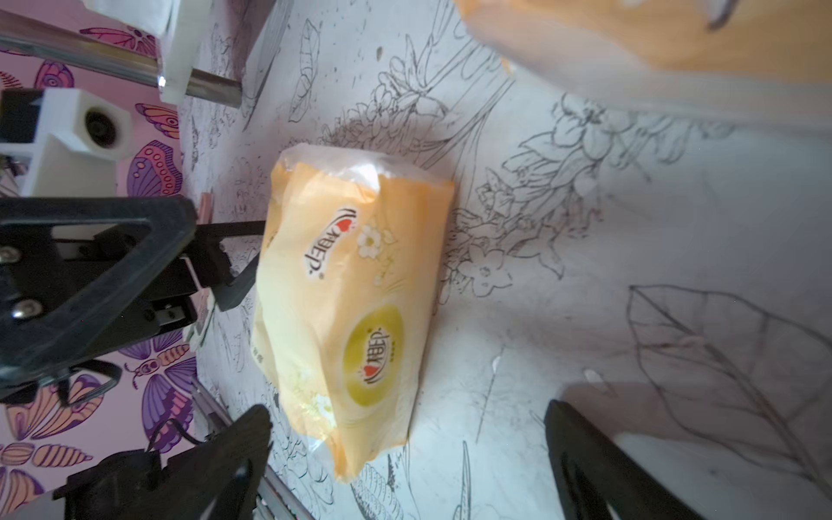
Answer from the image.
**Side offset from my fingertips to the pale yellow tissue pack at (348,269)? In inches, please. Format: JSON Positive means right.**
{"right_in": -0.8}

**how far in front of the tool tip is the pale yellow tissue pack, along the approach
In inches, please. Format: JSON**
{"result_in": 0.9}

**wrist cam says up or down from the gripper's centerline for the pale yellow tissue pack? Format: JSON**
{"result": "up"}

